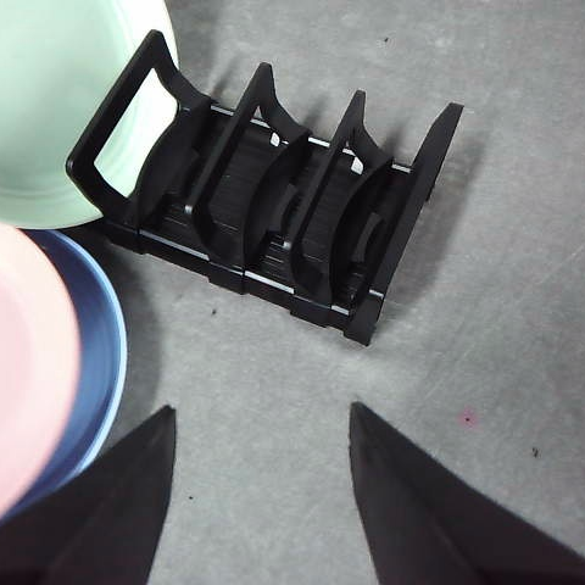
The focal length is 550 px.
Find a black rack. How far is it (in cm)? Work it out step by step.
Location: (307, 195)
Endpoints: (105, 100), (412, 225)
Size in the image = √((412 − 105)² + (225 − 100)²) = 331 px
Physical size ≈ 17.9 cm
Distance from the camera = focal length × physical size ÷ size in the image = 550 × 17.9 ÷ 331 = 29.7 cm
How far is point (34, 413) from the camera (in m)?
0.319
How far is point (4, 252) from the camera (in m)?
0.342
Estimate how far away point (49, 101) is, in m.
0.337
